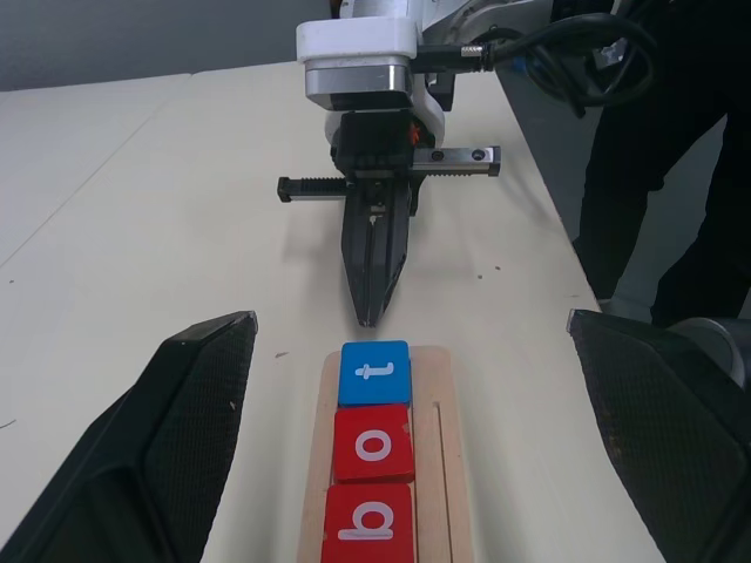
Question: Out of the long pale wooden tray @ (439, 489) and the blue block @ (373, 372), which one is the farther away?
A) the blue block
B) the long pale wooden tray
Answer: A

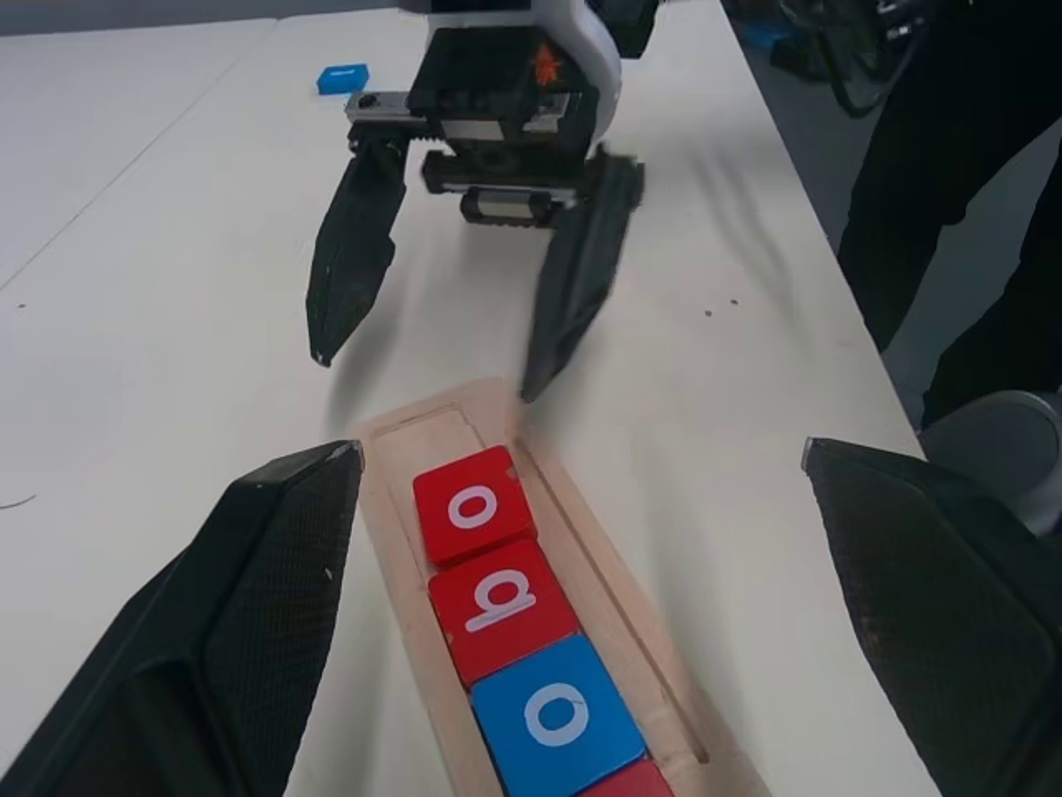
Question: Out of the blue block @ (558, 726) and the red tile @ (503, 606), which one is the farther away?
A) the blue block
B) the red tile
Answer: B

